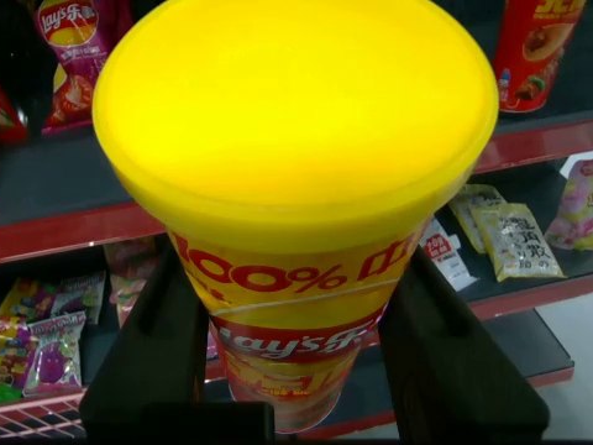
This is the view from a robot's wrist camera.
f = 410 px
[INFO] distance from camera to the spot at (3, 218) (cm): 39.5
[INFO] distance from camera to the spot at (571, 121) (cm): 49.1
[INFO] depth to the spot at (592, 396) (cm): 124.2
[INFO] d(the spot at (515, 257), the spot at (589, 169)) (cm): 20.6
[INFO] lens-to-spot at (14, 393) distance (cm): 65.8
[INFO] the spot at (592, 396) → the spot at (3, 218) length (cm): 153.2
[INFO] the spot at (452, 231) range from camera (cm): 91.3
[INFO] the spot at (452, 231) to the spot at (571, 121) dist (cm): 44.5
